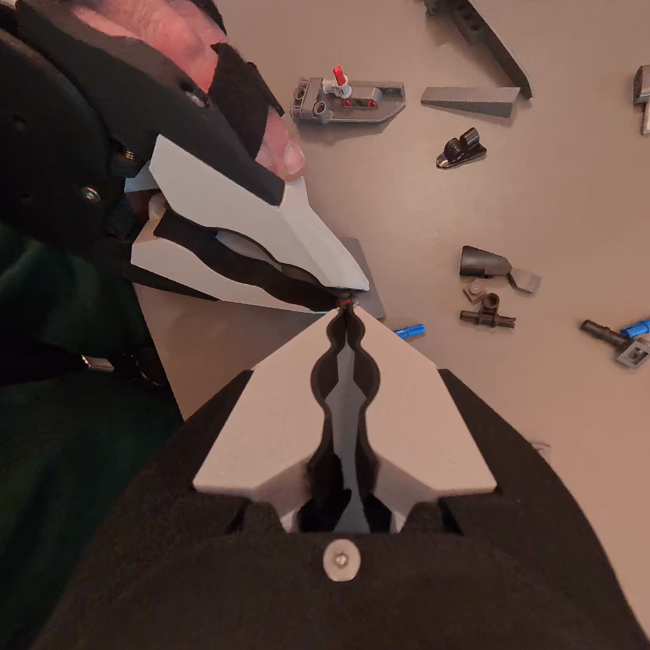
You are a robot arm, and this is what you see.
What margin of depth does the grey sub-assembly seen at x=348, y=99 have over the grey wedge seen at x=469, y=101? -> Estimated 2.9 cm.
Tell me the distance from the camera to the blue pin seen at x=409, y=330. -> Somewhere near 15.7 cm.
Work out which of the point at x=259, y=447 and the point at x=580, y=56 is closer to the camera. -> Going with the point at x=259, y=447.
Which is the closer of the two, the point at x=395, y=353 or the point at x=202, y=19? -> Looks like the point at x=395, y=353.
For my depth test, please say which of the point at x=434, y=408 and the point at x=465, y=19 is the farther object. -> The point at x=465, y=19 is farther.
Depth of the point at x=382, y=240 from the viewer? -> The depth is 17.6 cm.
Estimate the real-world distance between the grey wedge seen at x=469, y=101 and the blue pin seen at x=409, y=330. -> roughly 12.0 cm
